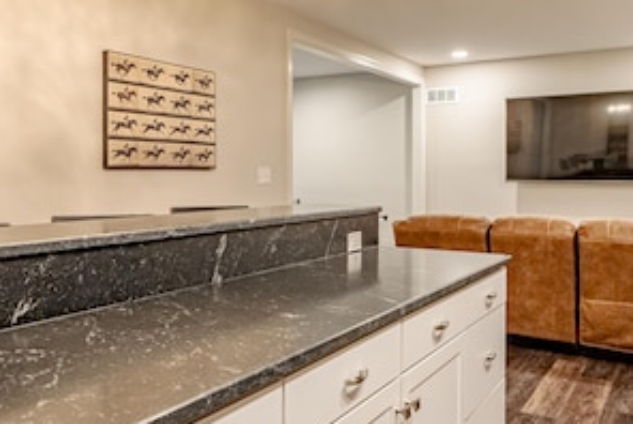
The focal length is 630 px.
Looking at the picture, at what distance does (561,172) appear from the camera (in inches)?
281

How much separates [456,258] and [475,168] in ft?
17.3

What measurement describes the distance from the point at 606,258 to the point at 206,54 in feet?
9.02

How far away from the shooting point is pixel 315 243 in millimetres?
2377

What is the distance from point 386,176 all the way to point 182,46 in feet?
15.0

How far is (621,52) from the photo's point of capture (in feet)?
22.6

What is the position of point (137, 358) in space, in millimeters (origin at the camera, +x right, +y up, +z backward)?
(-328, -264, -1125)

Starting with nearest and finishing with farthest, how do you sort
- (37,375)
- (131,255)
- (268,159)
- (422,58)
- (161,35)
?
(37,375)
(131,255)
(161,35)
(268,159)
(422,58)

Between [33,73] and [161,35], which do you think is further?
[161,35]

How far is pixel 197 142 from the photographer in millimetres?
3866

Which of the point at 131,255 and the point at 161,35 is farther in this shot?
the point at 161,35

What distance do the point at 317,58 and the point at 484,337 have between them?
5099mm

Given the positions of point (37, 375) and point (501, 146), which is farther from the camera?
point (501, 146)

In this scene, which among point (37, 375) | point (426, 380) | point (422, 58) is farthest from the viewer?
point (422, 58)

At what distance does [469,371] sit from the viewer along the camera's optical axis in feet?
7.32

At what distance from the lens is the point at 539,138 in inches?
284

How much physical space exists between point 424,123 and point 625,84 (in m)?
2.11

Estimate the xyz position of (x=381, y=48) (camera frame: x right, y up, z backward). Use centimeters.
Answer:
(64, 170, -652)

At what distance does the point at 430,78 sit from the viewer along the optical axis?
786 centimetres

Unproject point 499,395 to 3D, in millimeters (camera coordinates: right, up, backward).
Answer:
(687, -699, -2623)

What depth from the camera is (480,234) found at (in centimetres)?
433

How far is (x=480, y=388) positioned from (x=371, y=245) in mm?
772

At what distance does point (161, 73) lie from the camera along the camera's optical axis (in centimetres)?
358
